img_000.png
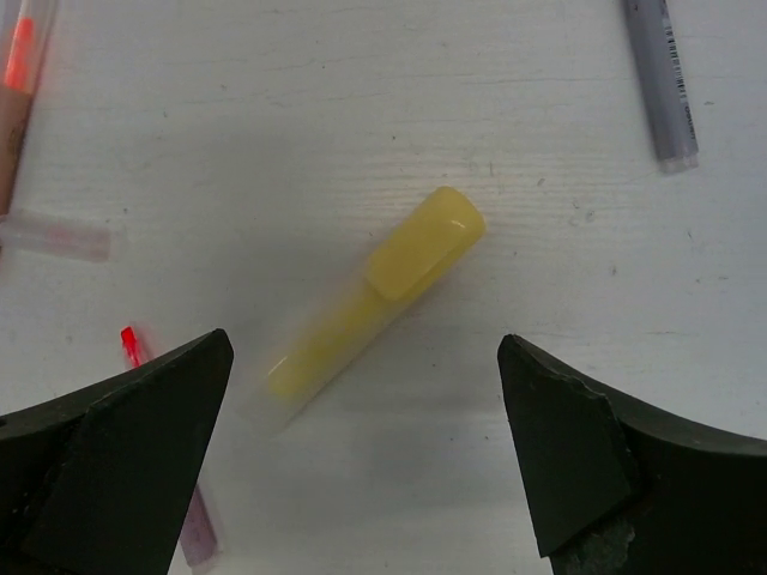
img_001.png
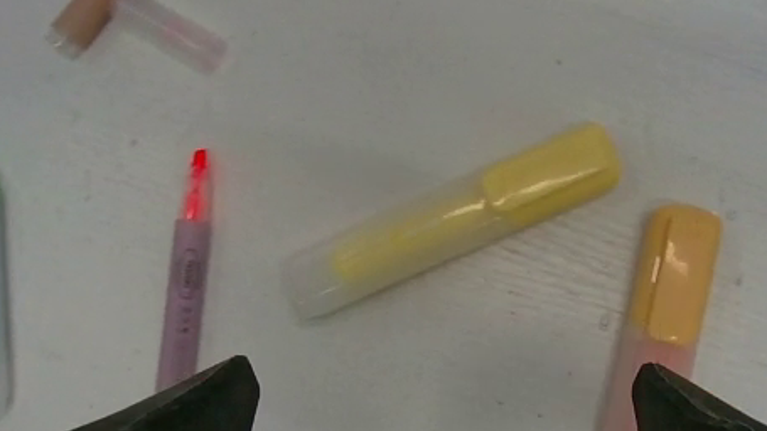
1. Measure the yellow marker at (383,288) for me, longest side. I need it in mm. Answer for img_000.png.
Roughly 107 mm at its longest.
